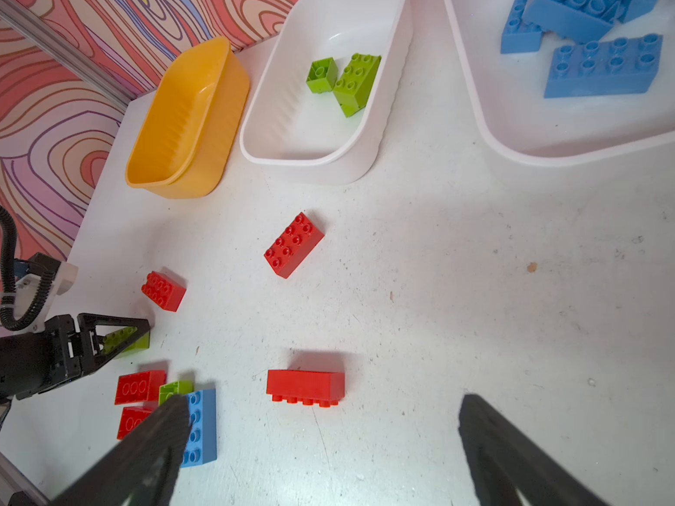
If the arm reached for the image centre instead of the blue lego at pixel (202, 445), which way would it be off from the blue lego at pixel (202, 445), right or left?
Right

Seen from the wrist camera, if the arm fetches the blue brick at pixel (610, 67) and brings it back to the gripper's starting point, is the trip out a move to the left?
No

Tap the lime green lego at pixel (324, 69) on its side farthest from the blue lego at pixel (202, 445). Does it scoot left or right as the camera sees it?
Left

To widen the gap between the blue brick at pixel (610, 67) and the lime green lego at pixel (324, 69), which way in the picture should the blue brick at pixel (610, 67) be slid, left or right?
Right

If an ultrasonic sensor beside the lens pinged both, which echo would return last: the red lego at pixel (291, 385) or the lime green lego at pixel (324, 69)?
The lime green lego

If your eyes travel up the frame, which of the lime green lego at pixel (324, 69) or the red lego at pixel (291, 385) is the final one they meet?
The lime green lego

